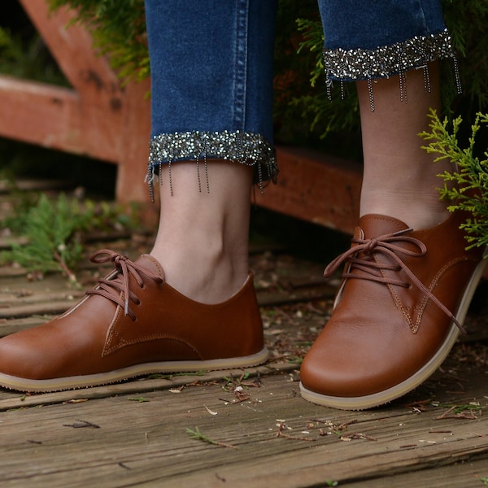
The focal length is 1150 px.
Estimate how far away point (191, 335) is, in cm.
111.0
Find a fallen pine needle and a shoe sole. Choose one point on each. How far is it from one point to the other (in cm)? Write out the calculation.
Fallen pine needle: pixel (206, 438), depth: about 94.6 cm
Shoe sole: pixel (414, 378), depth: about 103.6 cm
Difference across the image: about 18.9 cm
Depth difference = 103.6 - 94.6 = 9.0 cm
Straight-line distance = sqrt(difference across the image^2 + depth difference^2) = sqrt(18.9^2 + 9.0^2) = 20.9 cm
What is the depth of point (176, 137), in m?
1.126
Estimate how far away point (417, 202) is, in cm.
108.6
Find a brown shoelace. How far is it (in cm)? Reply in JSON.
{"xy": [376, 269], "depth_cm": 107.1}
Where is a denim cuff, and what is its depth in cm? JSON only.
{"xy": [389, 62], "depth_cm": 102.7}
